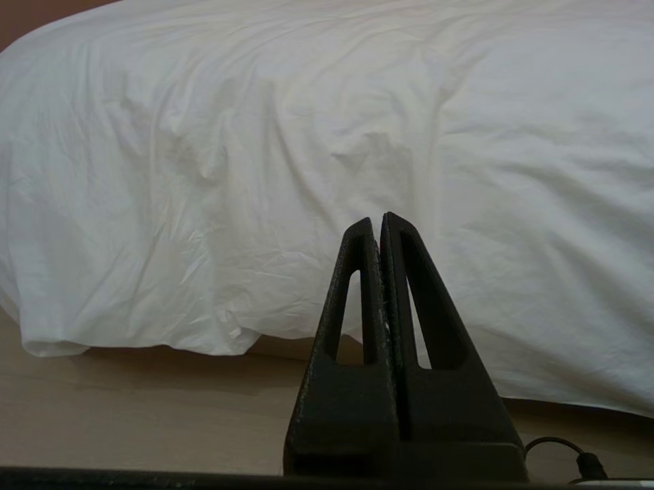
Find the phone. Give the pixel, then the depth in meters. I don't see the phone anywhere in the frame.
